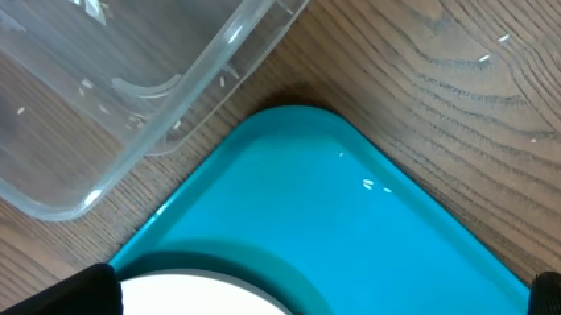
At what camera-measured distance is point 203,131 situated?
26.5 cm

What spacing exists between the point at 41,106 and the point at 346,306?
229 millimetres

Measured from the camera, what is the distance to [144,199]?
28.3 centimetres

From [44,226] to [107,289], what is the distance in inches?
9.14

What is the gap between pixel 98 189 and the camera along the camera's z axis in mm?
167

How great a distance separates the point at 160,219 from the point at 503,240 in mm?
218

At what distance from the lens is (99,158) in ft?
0.912

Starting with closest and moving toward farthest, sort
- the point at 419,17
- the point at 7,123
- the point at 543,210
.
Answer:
the point at 419,17 → the point at 543,210 → the point at 7,123

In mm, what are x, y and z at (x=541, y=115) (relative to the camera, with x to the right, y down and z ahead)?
(155, -25, 237)

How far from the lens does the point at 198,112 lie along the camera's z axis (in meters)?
0.260

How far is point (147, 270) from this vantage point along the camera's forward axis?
29.5 cm

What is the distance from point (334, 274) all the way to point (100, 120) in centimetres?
17.5

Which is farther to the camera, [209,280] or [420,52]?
[209,280]

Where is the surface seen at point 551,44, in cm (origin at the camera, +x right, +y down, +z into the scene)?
(15.3, -6.4, 22.4)

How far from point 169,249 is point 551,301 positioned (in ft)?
0.800

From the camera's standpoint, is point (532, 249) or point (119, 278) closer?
point (532, 249)

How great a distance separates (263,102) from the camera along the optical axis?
25.5cm

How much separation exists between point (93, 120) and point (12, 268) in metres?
0.124

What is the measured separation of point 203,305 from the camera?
0.283 m

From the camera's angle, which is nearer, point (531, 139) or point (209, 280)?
point (531, 139)

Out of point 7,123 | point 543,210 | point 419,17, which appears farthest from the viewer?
point 7,123

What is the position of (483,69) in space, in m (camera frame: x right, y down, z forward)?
(0.117, -0.051, 0.233)

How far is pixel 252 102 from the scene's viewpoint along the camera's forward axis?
0.256 m
